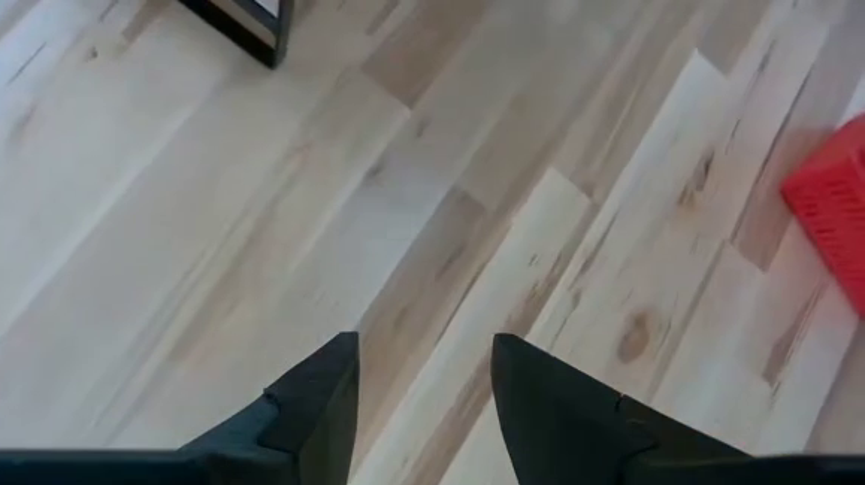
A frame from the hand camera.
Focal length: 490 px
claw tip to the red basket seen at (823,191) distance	14.1 in
